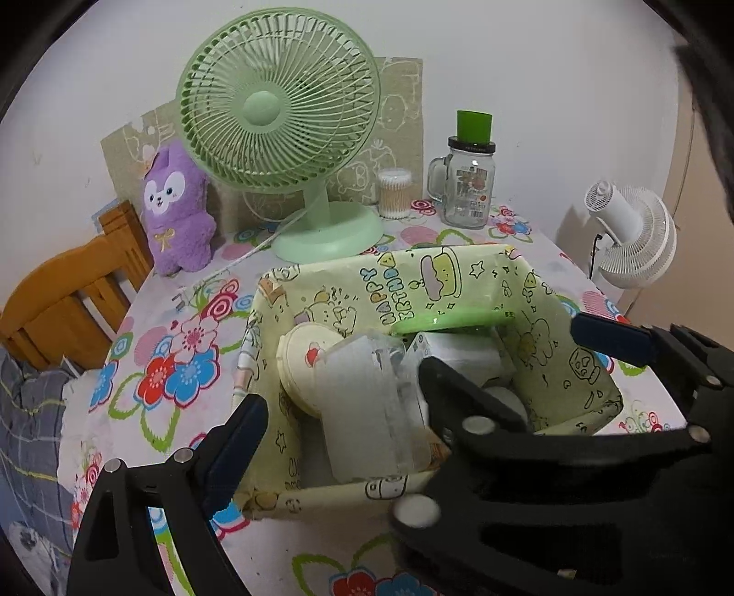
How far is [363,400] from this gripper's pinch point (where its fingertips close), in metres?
0.015

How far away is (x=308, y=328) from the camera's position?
0.204 metres

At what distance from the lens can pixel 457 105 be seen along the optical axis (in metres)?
0.390

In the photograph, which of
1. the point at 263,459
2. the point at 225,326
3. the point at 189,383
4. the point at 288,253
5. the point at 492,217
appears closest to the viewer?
the point at 263,459

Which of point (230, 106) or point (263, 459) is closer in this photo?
point (263, 459)

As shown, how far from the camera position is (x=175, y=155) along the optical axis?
12.29 inches

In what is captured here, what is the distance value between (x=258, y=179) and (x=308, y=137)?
0.240ft

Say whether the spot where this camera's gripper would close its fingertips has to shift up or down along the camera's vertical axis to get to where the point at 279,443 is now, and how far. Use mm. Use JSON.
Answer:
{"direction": "down", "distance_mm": 33}

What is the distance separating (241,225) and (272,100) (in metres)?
0.324

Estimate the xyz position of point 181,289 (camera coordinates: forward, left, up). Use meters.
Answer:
(0.333, 0.266, 0.043)

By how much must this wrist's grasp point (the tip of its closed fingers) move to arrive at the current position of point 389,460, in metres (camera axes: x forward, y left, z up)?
(-0.007, -0.010, -0.033)

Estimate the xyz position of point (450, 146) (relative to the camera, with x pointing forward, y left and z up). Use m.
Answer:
(0.341, -0.117, 0.251)

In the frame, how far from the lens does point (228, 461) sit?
0.072 meters

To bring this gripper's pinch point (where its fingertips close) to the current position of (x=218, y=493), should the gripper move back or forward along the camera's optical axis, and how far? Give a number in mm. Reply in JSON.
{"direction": "back", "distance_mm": 67}

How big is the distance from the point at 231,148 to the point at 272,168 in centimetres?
4.9

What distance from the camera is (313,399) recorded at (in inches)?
6.69

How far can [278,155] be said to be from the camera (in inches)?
9.06

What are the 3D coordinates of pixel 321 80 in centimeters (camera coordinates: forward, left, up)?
(17.7, 4.2, 21.0)

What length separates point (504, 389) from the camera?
19.4cm

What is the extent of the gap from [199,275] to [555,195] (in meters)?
0.807

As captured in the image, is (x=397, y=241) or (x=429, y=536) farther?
(x=397, y=241)

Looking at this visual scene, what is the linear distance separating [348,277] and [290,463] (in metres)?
0.130

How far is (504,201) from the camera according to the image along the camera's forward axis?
1.805 feet

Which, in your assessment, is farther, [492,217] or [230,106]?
[492,217]

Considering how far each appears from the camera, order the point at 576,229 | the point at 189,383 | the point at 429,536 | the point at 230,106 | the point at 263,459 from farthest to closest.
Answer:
the point at 576,229 > the point at 189,383 > the point at 230,106 > the point at 263,459 > the point at 429,536

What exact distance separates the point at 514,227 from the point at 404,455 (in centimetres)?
43.8

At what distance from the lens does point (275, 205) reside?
45.1 cm
